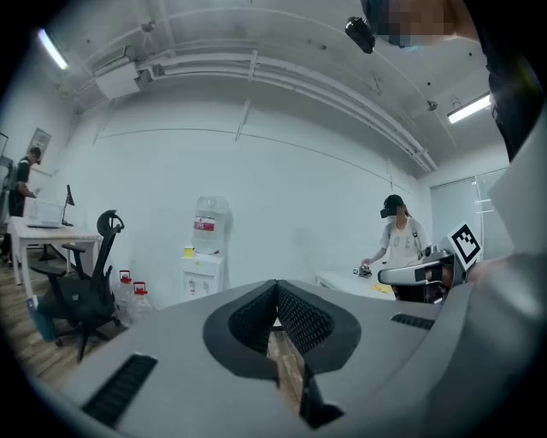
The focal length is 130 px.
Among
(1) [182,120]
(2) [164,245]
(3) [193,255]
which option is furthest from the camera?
(1) [182,120]

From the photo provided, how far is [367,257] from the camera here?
1.490 meters

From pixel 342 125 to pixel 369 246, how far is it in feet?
6.132

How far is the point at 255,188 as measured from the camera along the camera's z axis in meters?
1.260

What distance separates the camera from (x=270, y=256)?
1.231 meters

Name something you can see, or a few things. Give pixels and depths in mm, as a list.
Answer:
- dispenser [206, 268]: 836 mm

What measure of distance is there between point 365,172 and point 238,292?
2178mm

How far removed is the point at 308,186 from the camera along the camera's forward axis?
4.534ft

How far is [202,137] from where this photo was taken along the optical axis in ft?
3.888

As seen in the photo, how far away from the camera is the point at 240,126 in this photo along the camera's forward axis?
1269mm

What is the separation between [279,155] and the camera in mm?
1344

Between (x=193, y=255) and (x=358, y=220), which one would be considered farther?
(x=358, y=220)

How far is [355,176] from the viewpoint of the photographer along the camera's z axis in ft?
5.107

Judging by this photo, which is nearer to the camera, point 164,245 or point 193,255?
point 193,255

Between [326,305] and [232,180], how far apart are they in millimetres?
1315

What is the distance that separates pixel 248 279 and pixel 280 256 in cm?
39.1

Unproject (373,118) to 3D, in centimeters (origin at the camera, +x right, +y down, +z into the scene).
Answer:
(136.7, -139.2, 125.2)

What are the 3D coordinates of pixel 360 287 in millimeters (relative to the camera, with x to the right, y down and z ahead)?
(650, 520, 804)
